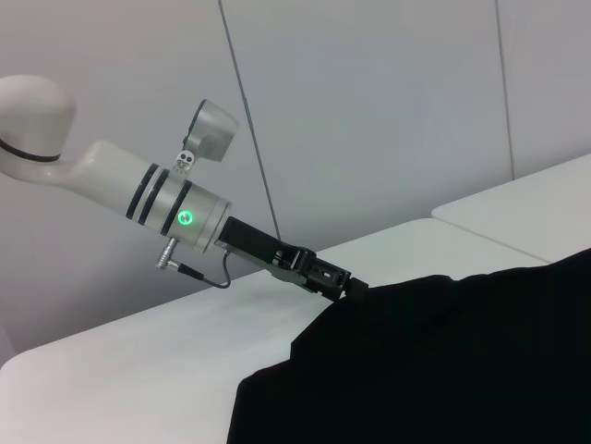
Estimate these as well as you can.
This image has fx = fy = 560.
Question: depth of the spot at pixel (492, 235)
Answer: 696 mm

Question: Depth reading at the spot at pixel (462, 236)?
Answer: 716 mm

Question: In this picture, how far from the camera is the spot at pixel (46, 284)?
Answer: 767 mm

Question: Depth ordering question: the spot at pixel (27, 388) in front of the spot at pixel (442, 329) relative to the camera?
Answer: No

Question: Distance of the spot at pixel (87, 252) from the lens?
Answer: 768 mm

